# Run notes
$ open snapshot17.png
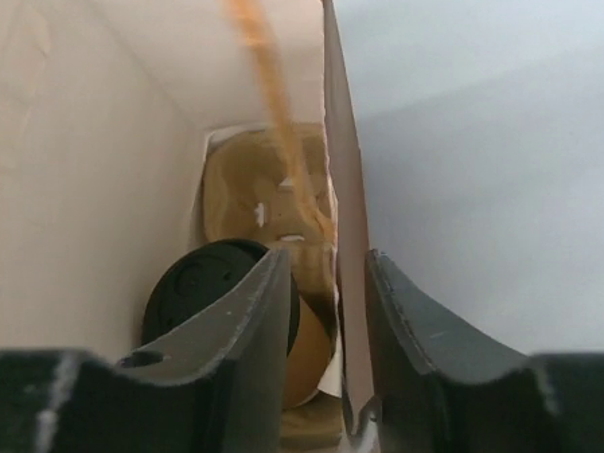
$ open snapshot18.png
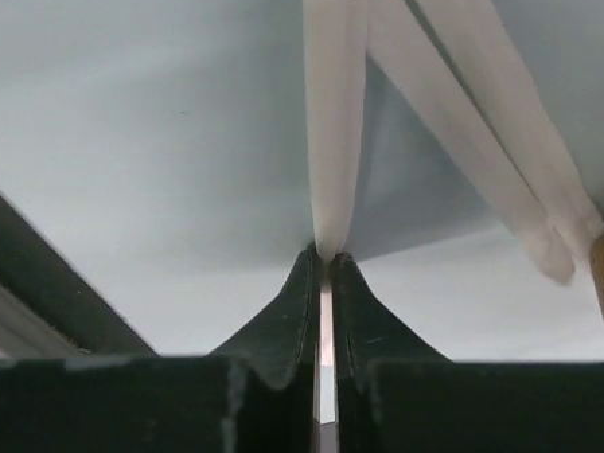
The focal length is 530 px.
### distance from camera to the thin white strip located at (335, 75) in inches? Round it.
Approximately 4 inches.

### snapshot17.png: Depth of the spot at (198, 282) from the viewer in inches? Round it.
The camera is 11 inches from the spot at (198, 282).

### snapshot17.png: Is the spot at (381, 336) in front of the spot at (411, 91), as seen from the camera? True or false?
True

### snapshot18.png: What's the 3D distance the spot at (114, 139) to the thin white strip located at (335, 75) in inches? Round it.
Close to 2 inches.

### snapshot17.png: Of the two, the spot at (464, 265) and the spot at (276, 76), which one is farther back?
The spot at (464, 265), I'd say.

